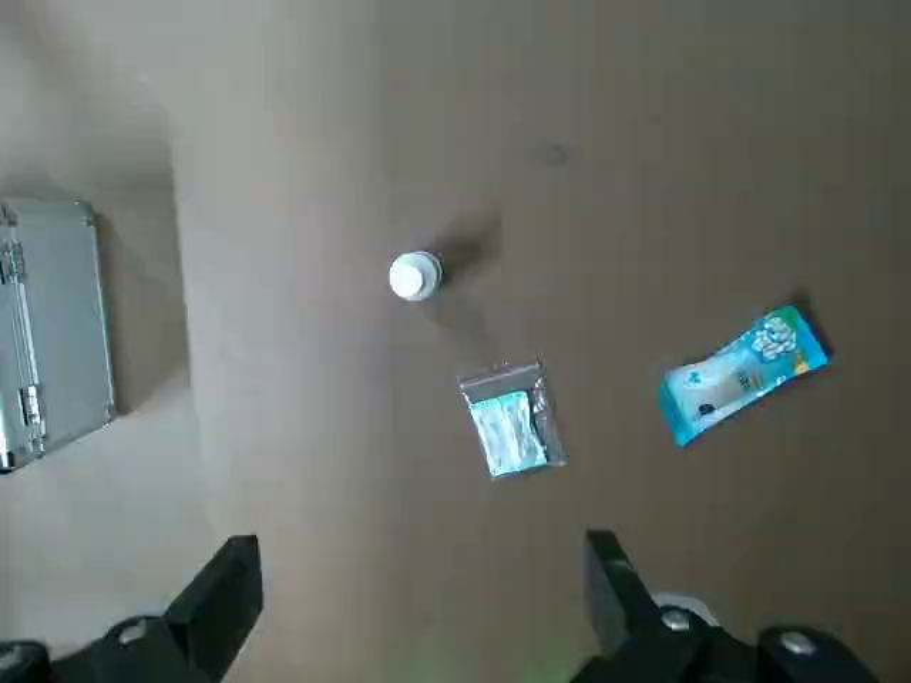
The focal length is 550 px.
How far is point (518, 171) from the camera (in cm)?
55.9
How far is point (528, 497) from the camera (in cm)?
63.0
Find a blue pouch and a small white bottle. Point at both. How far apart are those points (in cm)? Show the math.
Blue pouch: pixel (779, 349), depth ≈ 56.8 cm
Small white bottle: pixel (416, 273), depth ≈ 50.3 cm
Gap across the image ≈ 37.8 cm
Depth gap = 56.8 - 50.3 = 6.5 cm
Total distance = √(gap across the image² + depth gap²) = √(37.8² + 6.5²) = 38.4 cm
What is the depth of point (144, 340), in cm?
62.4
